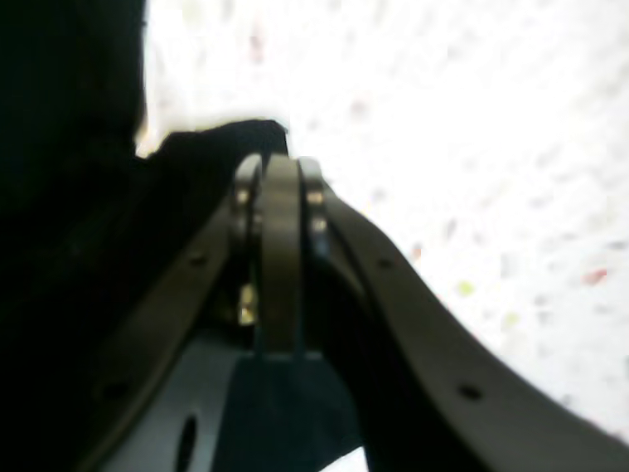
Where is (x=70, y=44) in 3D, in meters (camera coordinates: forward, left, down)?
(0.198, 0.111, -0.087)

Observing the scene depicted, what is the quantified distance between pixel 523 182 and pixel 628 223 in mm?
76

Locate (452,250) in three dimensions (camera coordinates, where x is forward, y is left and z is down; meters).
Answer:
(0.253, -0.075, 0.008)

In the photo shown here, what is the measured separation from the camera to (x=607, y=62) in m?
0.285

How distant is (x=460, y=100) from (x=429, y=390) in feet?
0.754

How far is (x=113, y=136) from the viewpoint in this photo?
201 mm

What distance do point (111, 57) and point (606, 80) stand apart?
28.3 centimetres

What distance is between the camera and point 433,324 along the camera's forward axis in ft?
0.231

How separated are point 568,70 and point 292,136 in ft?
0.577

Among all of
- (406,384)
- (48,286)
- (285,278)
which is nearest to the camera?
(406,384)

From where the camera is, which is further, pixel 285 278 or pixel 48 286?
pixel 48 286

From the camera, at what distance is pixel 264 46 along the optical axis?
0.744ft

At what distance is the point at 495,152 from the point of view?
0.861ft

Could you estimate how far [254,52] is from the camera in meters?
0.225

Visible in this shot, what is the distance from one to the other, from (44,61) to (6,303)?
107mm

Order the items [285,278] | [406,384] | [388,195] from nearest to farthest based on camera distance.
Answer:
[406,384]
[285,278]
[388,195]

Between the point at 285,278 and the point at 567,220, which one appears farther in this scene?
the point at 567,220

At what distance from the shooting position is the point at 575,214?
275 mm

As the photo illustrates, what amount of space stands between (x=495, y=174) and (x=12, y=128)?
244mm

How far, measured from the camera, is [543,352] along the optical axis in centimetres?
26.5

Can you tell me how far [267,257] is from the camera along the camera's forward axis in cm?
9.2

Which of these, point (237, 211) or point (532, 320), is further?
point (532, 320)

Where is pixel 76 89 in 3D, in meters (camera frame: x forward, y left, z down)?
(0.198, 0.108, -0.066)
